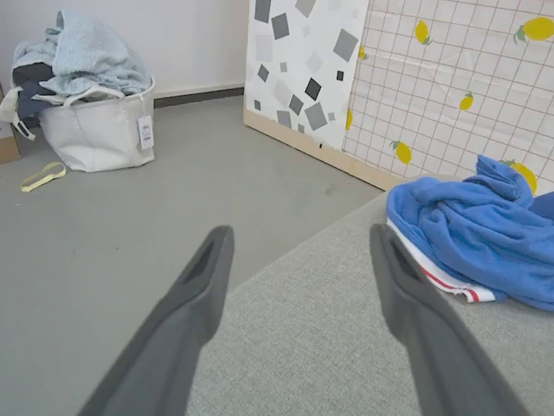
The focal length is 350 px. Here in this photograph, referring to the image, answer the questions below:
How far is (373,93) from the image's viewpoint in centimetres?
108.6

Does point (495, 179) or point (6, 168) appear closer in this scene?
point (495, 179)

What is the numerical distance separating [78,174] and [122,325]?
67.2cm

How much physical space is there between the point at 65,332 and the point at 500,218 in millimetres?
732

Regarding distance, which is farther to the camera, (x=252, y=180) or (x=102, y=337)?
(x=252, y=180)

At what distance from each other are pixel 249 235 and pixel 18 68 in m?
0.805

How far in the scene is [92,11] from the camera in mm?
1345

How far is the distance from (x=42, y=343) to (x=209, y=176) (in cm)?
69.9

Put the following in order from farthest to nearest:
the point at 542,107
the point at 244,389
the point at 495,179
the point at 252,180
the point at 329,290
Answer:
the point at 252,180, the point at 542,107, the point at 495,179, the point at 329,290, the point at 244,389

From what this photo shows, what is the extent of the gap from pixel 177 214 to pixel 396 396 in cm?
87.5

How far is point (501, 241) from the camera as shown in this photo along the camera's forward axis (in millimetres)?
277

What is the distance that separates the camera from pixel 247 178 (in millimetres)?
1220

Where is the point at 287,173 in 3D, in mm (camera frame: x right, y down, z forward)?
(38, -126, 1265)

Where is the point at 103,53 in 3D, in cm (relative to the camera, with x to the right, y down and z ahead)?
(-50.8, -45.3, 104.1)

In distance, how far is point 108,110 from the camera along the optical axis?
3.479 ft

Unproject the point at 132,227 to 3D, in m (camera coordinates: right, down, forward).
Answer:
(-0.382, 0.053, 0.948)

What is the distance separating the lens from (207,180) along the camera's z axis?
1.193 m

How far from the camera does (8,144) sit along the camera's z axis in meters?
1.164

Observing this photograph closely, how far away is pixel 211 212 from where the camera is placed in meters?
1.033

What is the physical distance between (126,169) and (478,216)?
114.6 cm

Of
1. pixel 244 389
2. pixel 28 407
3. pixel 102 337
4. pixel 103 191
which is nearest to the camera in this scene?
pixel 244 389

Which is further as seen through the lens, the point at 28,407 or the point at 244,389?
the point at 28,407

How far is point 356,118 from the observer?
1159 millimetres
